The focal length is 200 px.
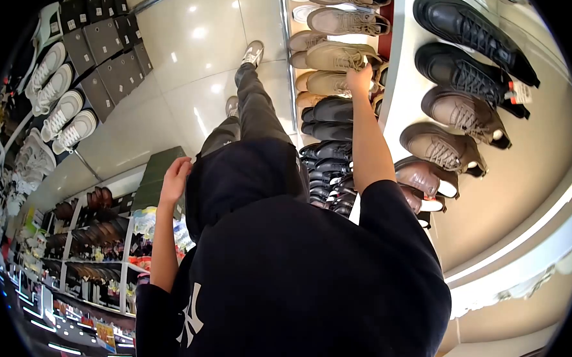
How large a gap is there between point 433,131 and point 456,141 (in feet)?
0.34

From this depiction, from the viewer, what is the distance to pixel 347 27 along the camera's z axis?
465 mm

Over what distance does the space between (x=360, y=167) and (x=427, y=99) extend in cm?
24.8

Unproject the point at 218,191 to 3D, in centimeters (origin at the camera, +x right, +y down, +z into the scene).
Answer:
(-15.1, 2.9, 42.6)

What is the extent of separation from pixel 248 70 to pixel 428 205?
0.99 m

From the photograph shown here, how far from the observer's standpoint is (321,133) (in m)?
0.82

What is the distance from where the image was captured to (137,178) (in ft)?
3.86

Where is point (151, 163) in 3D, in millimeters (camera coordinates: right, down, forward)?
(-1029, -121, 1260)

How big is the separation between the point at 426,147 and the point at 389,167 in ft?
0.59

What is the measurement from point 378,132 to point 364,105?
3.42 inches

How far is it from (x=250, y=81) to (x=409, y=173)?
0.79m

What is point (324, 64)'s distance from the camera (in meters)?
0.58

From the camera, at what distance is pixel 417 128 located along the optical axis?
0.40m

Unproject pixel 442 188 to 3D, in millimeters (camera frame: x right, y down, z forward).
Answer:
(482, 27, 469)

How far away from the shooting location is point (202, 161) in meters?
0.53

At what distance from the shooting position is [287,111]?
4.371 feet

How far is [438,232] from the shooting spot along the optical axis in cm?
72.0

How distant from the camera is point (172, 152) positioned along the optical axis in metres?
1.30
